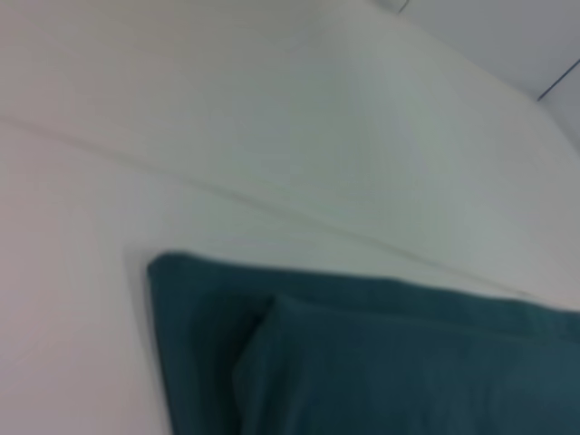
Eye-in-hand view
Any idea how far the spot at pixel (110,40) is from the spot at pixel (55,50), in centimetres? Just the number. 4.9
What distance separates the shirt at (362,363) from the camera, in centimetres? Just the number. 30.4
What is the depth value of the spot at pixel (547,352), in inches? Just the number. 17.1
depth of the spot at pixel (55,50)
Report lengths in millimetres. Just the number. 336
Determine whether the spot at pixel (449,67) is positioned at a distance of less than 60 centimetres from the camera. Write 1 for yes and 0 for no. 0
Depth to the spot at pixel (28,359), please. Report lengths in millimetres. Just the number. 208
